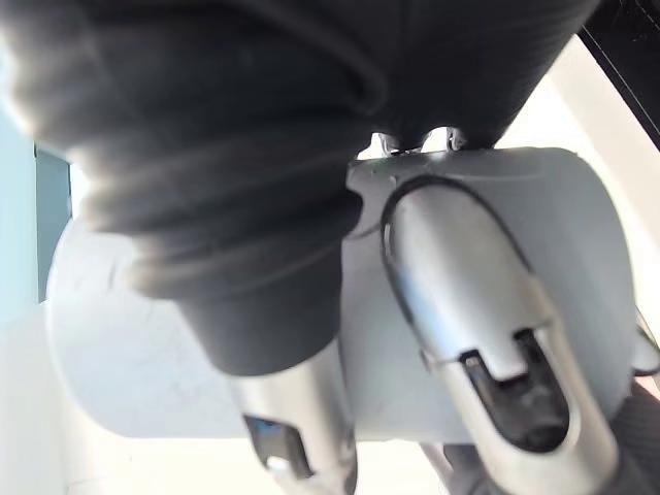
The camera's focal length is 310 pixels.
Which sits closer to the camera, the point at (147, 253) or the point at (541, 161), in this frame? point at (147, 253)
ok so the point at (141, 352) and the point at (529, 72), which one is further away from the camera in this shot point at (141, 352)
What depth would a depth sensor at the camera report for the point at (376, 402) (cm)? 9.4
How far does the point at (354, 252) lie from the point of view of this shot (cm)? 8.3
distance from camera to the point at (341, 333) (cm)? 9.1
